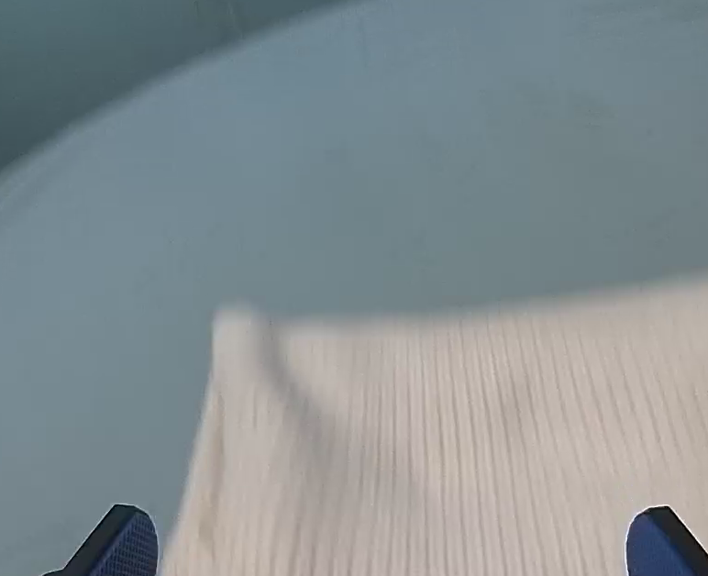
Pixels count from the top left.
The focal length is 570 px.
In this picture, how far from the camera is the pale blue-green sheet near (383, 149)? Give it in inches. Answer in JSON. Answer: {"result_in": 17.2}
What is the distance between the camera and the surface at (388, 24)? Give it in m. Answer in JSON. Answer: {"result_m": 0.607}
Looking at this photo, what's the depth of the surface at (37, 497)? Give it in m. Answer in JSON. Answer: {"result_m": 0.317}
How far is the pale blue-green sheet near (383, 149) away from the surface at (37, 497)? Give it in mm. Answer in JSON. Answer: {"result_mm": 361}
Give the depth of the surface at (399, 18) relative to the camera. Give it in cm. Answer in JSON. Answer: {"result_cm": 60.8}
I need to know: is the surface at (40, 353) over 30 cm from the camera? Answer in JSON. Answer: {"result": true}
